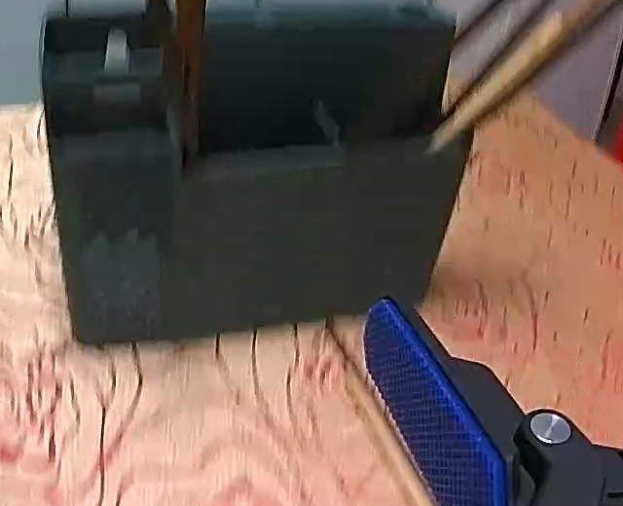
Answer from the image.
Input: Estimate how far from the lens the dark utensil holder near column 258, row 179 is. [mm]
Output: The depth of the dark utensil holder near column 258, row 179 is 263 mm.
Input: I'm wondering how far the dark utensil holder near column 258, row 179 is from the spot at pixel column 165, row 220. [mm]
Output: The direct distance between the spot at pixel column 165, row 220 and the dark utensil holder near column 258, row 179 works out to 45 mm.
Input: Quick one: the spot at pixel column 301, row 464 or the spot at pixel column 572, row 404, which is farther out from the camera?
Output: Comparing the spot at pixel column 572, row 404 with the spot at pixel column 301, row 464, the object at greater depth is the spot at pixel column 572, row 404.
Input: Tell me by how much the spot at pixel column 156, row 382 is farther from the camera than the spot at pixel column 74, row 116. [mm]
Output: The difference in camera distance, the spot at pixel column 156, row 382 minus the spot at pixel column 74, row 116, is 76 mm.
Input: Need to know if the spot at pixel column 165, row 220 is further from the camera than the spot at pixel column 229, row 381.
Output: No.
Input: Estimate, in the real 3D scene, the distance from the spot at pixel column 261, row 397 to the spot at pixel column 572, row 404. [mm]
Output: The real-world distance between the spot at pixel column 261, row 397 and the spot at pixel column 572, row 404 is approximately 180 mm.
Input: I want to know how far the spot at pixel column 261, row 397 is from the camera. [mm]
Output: The camera is separated from the spot at pixel column 261, row 397 by 302 mm.
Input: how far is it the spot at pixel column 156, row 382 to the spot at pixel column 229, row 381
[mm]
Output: Measured point to point, the spot at pixel column 156, row 382 and the spot at pixel column 229, row 381 are 37 mm apart.
